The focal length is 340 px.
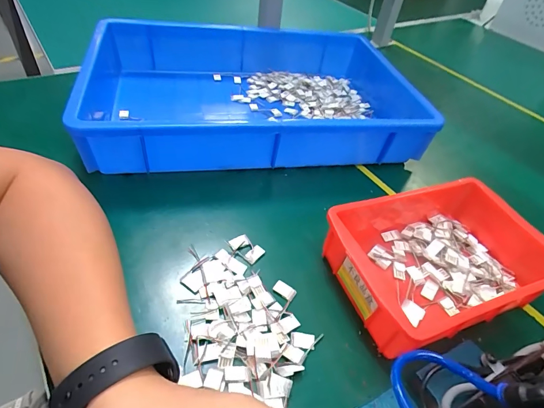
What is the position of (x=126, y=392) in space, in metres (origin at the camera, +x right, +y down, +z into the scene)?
(-0.081, 0.105, 0.189)

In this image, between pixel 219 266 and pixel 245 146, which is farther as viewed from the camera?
pixel 245 146

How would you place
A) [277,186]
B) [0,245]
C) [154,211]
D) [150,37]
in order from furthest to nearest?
[150,37] → [277,186] → [154,211] → [0,245]

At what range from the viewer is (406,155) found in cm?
44.9

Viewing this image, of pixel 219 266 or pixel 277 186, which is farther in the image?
pixel 277 186

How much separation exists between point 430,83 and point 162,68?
0.484m

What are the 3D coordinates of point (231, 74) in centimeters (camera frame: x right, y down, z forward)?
(-6.5, -21.0, 54.8)

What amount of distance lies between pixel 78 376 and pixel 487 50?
109.5 centimetres

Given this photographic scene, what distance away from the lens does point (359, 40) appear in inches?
21.55

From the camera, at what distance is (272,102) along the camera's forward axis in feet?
1.734

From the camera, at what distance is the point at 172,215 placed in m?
0.362

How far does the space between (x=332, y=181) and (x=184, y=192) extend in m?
0.179

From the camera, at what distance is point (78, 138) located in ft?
1.051

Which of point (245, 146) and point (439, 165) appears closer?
point (245, 146)

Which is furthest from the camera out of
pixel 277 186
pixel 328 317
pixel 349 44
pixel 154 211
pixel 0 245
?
pixel 349 44

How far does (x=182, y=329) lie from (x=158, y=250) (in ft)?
0.280

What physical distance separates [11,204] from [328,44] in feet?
1.616

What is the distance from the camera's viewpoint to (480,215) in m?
0.378

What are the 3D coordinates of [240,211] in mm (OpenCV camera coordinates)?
(-35, 8, 375)

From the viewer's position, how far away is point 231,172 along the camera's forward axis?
41.5 centimetres

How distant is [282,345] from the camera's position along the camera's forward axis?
10.95 inches

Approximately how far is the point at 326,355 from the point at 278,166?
9.03 inches

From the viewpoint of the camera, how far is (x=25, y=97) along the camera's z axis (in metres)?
0.423
